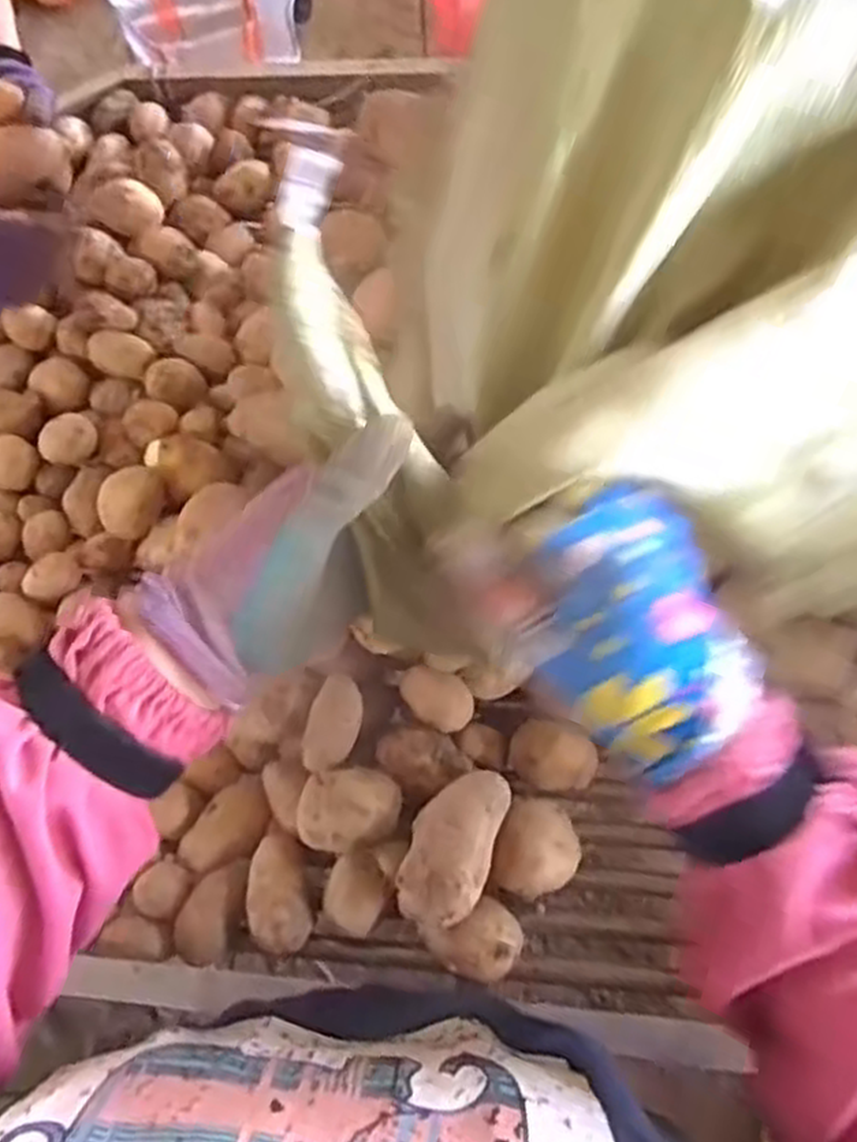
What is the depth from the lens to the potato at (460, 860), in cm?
63.9
